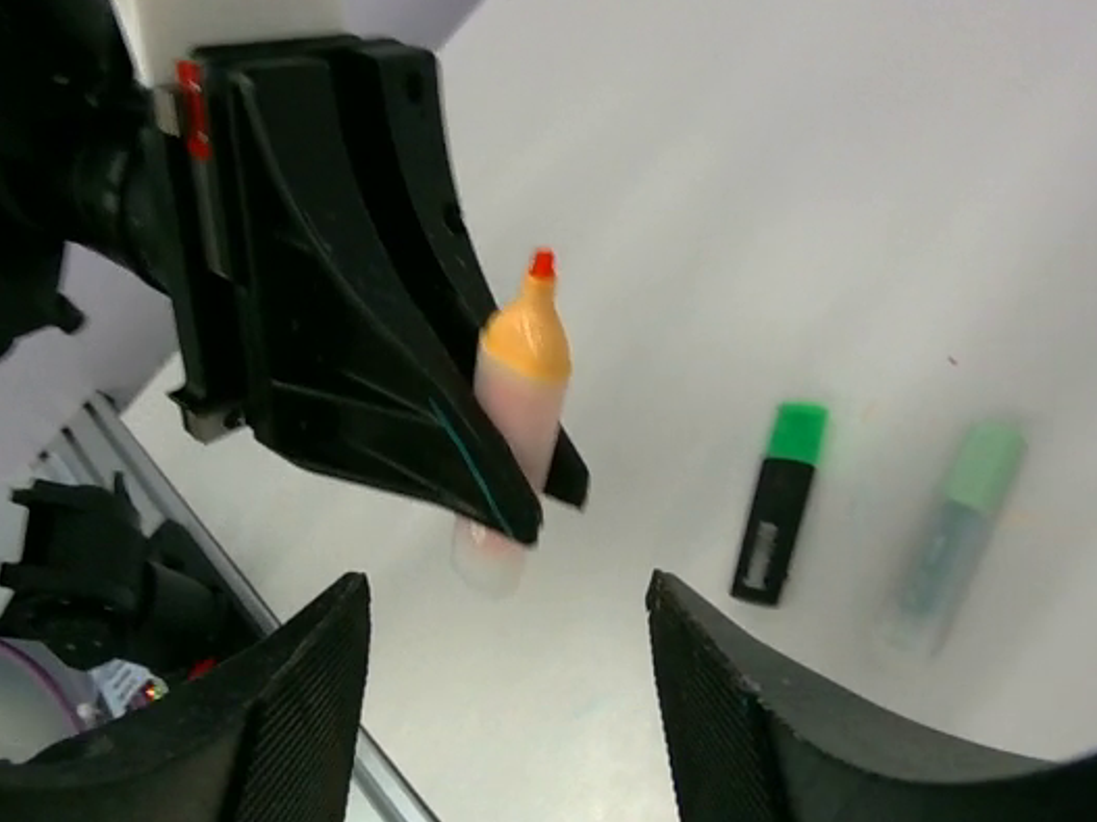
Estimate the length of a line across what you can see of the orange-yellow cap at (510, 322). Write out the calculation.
Physical size ~ 1.6 cm
Opposite edges: (486, 327), (555, 314)
Size in pixels = sqrt((555 - 486)**2 + (327 - 314)**2) = 70 px
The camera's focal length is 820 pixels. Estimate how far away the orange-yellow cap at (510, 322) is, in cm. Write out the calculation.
Distance = focal length * physical size / size in pixels = 820 * 1.6 / 70 = 18.7 cm
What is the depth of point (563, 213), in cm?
56.5
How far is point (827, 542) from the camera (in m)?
0.39
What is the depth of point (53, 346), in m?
0.70
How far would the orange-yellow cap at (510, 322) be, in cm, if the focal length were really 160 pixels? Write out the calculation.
Distance = focal length * physical size / size in pixels = 160 * 1.6 / 70 = 3.7 cm
